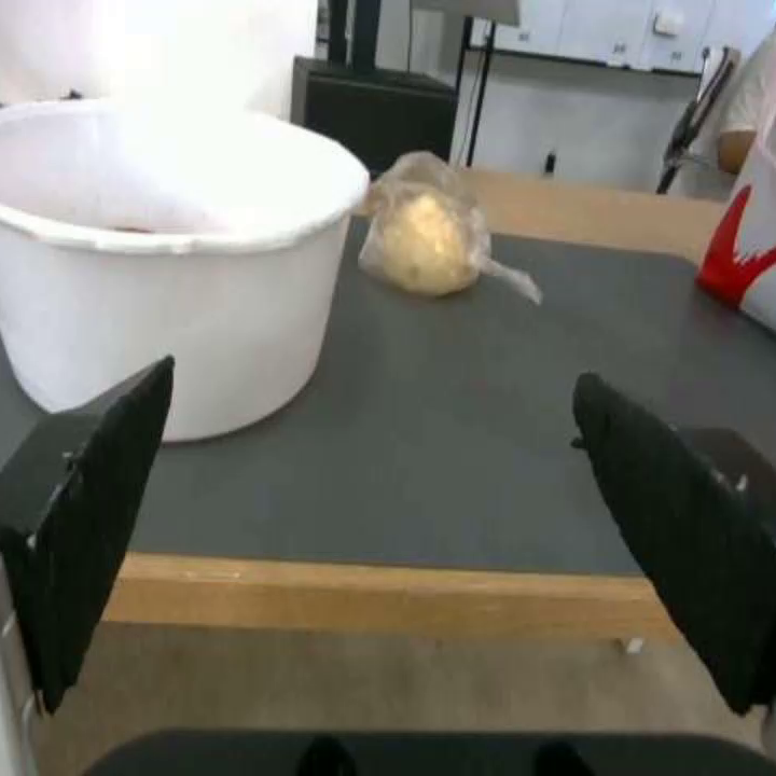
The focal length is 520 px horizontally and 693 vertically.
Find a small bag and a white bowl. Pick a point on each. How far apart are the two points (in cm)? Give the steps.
Small bag: pixel (427, 244), depth ≈ 42.4 cm
White bowl: pixel (244, 197), depth ≈ 39.6 cm
Difference across the image ≈ 14.6 cm
Depth difference = 42.4 - 39.6 = 2.8 cm
Straight-line distance = √(difference across the image² + depth difference²) = √(14.6² + 2.8²) = 14.9 cm
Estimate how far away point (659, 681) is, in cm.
113.1
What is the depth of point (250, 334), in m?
0.255
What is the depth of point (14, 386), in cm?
29.2
